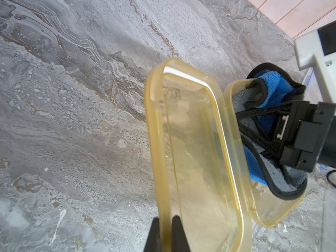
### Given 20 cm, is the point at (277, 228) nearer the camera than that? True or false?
false

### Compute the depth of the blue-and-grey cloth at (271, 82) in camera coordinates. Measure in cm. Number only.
19.3

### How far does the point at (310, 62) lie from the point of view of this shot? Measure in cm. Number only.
16.6

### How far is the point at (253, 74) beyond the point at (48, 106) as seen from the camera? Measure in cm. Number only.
5.6

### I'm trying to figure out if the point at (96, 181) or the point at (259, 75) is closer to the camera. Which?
point at (96, 181)

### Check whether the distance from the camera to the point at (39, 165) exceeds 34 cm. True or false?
false

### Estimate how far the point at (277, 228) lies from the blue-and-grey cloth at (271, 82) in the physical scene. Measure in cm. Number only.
23.7

